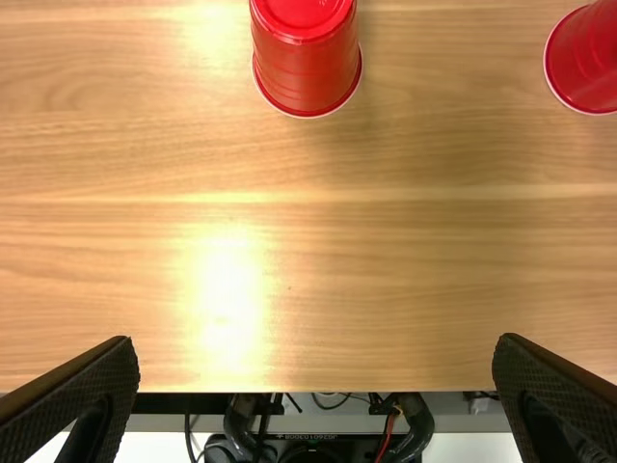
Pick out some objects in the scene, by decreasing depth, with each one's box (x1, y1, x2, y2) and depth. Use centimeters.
1. red plastic cup: [544, 0, 617, 115]; 29.8 cm
2. red plastic cup: [250, 0, 362, 118]; 24.7 cm

